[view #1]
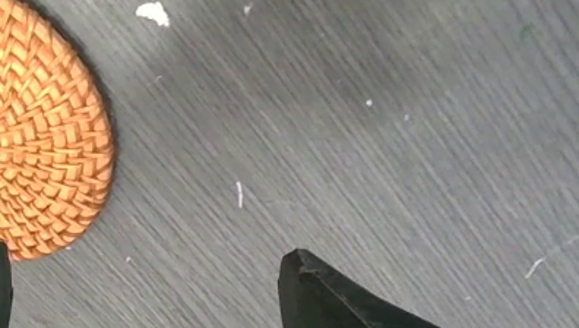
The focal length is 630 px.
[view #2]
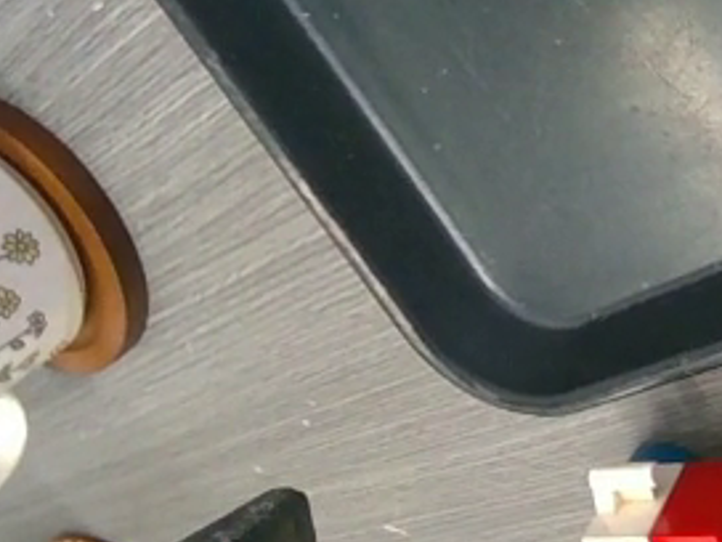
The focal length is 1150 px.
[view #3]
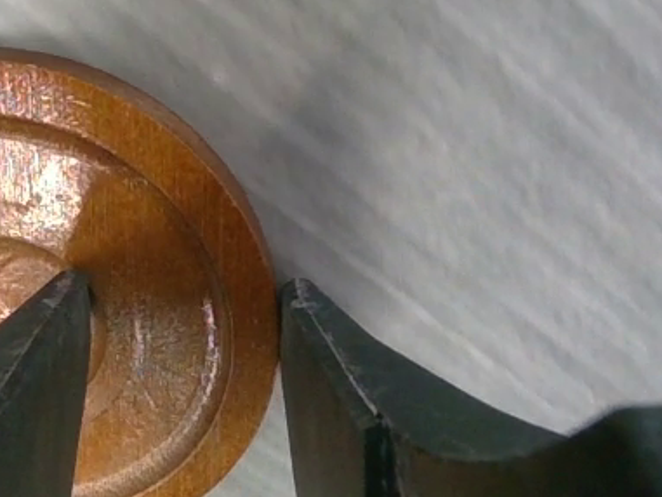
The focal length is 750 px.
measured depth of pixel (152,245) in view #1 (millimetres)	223
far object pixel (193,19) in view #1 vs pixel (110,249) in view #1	pixel (110,249) in view #1
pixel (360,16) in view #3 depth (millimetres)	131
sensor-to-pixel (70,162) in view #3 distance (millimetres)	130
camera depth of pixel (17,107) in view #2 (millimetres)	418
